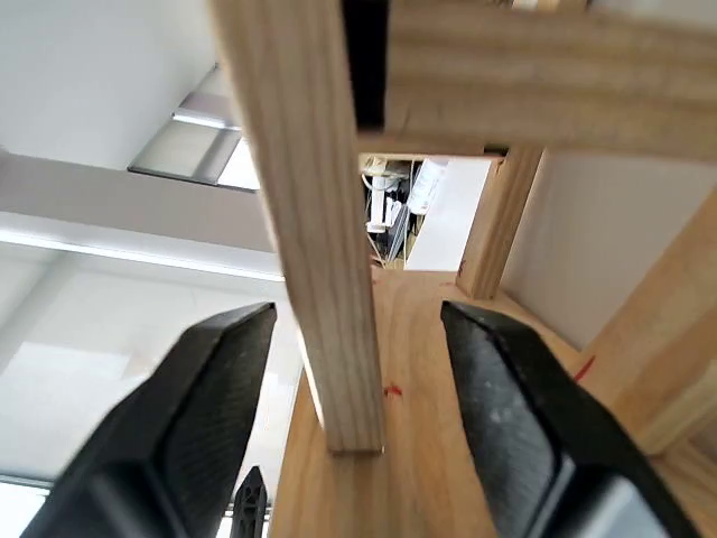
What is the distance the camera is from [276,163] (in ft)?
0.189

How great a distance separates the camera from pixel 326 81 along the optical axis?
0.052m

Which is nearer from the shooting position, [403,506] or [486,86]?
[486,86]

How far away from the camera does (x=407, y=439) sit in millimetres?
118

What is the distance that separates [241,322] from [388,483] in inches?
2.65

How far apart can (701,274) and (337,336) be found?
0.314 ft

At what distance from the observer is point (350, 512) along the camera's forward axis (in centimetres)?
9.7

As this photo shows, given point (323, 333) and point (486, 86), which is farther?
point (323, 333)

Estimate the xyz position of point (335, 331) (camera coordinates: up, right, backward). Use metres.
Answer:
(-0.010, -0.005, -0.079)

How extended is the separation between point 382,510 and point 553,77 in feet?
0.360

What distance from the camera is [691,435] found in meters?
0.107

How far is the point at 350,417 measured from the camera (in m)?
0.098

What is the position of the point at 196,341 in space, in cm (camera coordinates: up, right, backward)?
(-1.1, -3.5, -7.3)

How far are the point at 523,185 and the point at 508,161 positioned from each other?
0.019 meters

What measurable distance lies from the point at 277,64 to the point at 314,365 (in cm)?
6.3

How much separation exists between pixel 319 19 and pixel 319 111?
1.1 cm

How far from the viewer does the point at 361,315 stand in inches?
3.05

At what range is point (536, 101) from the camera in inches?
2.30

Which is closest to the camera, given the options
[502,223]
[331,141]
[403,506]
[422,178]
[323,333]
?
[331,141]

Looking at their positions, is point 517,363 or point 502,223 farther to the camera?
point 502,223

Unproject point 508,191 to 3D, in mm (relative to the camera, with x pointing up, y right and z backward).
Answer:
(64, 98, -223)

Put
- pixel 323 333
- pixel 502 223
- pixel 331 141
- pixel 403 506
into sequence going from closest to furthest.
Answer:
1. pixel 331 141
2. pixel 323 333
3. pixel 403 506
4. pixel 502 223

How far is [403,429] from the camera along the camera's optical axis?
121mm
